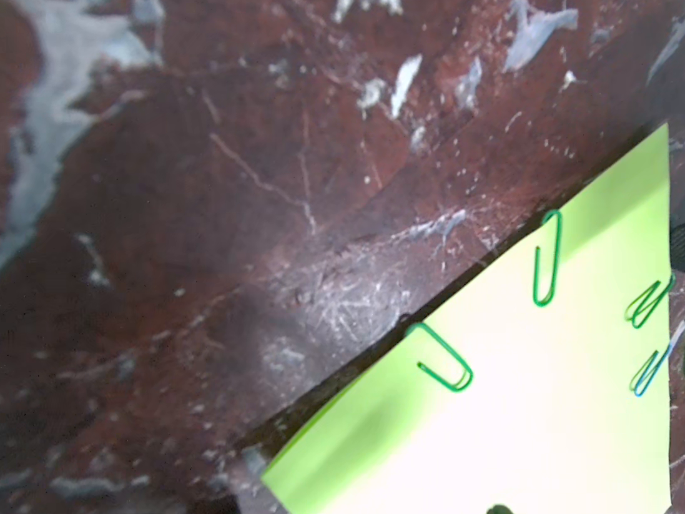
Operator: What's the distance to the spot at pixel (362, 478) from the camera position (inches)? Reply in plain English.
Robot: The distance between the lens and the spot at pixel (362, 478) is 4.2 in.
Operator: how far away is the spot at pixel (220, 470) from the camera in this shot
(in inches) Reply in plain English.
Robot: Along the camera's viewing axis, the spot at pixel (220, 470) is 3.5 in out.
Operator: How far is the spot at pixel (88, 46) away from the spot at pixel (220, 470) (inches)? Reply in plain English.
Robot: Straight-line distance, the spot at pixel (88, 46) to the spot at pixel (220, 470): 3.0 in.
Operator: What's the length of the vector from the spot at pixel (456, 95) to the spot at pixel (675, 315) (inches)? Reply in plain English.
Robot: Taking depth into account, the spot at pixel (456, 95) and the spot at pixel (675, 315) are 5.8 in apart.
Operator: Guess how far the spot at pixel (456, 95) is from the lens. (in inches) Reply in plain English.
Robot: Looking through the camera, the spot at pixel (456, 95) is about 3.7 in away.
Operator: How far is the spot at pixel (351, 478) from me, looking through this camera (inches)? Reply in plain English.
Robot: The camera sees the spot at pixel (351, 478) at a depth of 4.1 in.
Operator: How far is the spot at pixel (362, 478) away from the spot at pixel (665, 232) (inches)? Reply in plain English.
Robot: The 3D distance between the spot at pixel (362, 478) and the spot at pixel (665, 232) comes to 5.2 in.
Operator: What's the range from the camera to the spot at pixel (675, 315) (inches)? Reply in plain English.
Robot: The spot at pixel (675, 315) appears at a camera distance of 6.6 in.
